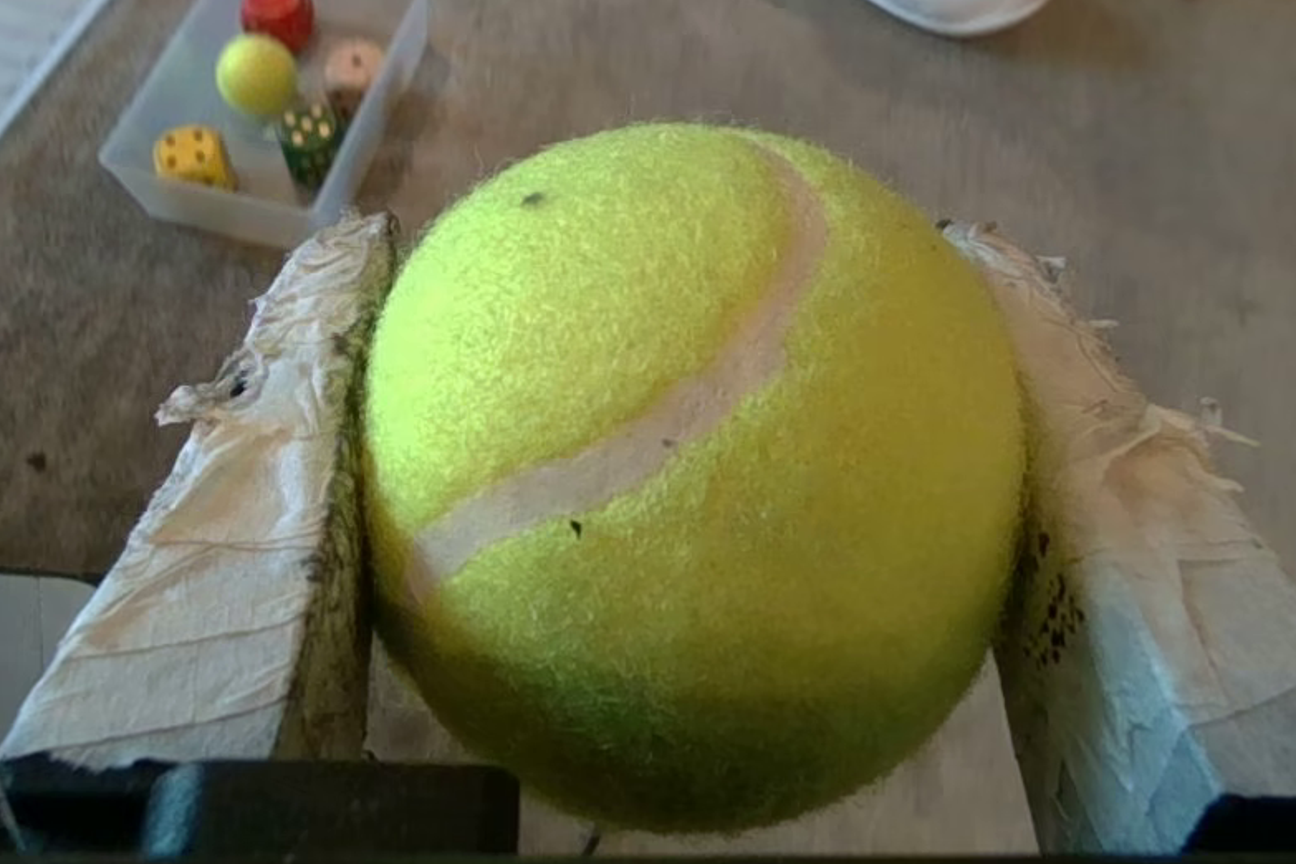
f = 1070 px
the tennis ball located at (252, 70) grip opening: 69 millimeters
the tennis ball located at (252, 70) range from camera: 878 millimeters
